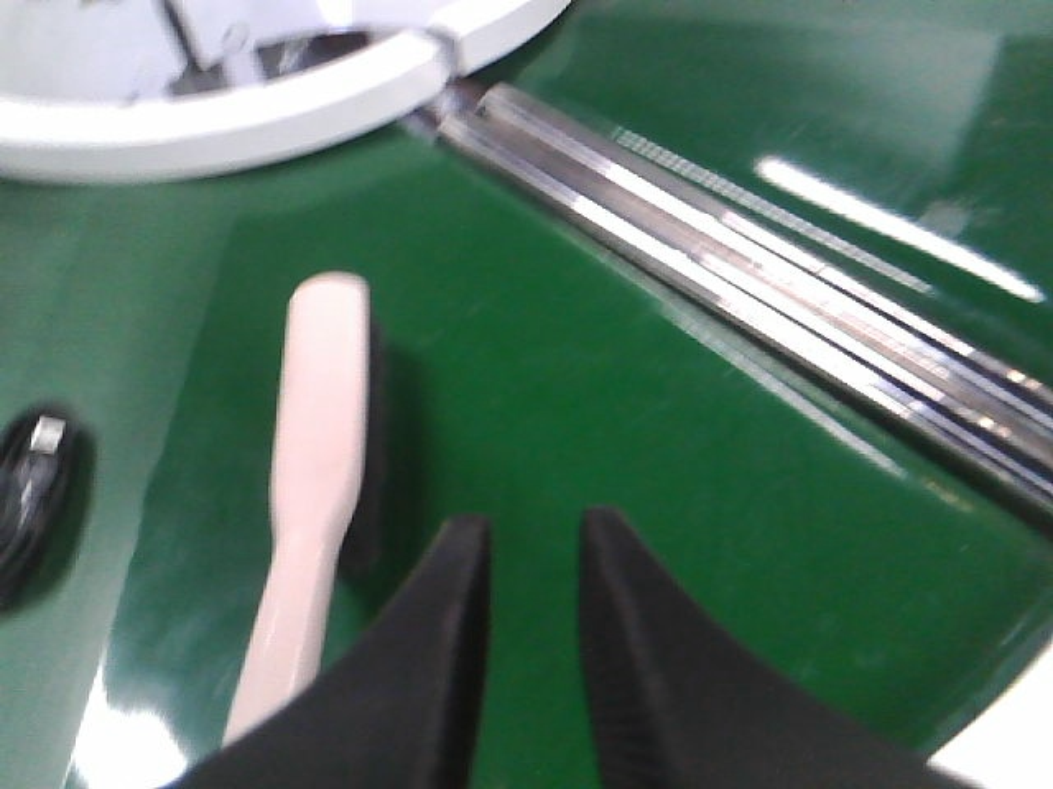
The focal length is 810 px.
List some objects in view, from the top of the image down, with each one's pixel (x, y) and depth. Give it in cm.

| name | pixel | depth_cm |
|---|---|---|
| silver metal rod | [795, 303] | 45.9 |
| black object | [37, 449] | 38.6 |
| black object | [362, 546] | 36.4 |

